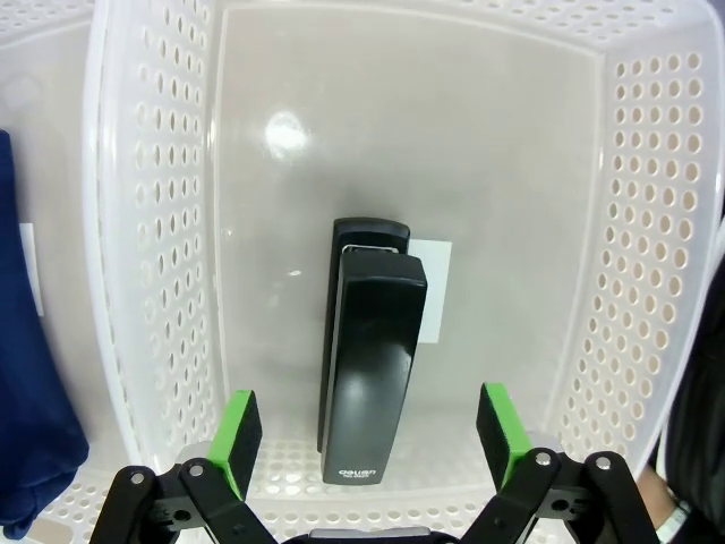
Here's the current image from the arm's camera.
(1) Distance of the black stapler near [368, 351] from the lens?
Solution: I'd say 14.3 cm.
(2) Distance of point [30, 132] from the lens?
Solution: I'd say 14.5 cm.
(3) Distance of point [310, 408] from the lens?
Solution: I'd say 20.1 cm.
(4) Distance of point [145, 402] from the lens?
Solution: I'd say 12.0 cm.
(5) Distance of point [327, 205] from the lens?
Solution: I'd say 17.4 cm.
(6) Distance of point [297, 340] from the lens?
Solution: I'd say 19.0 cm.
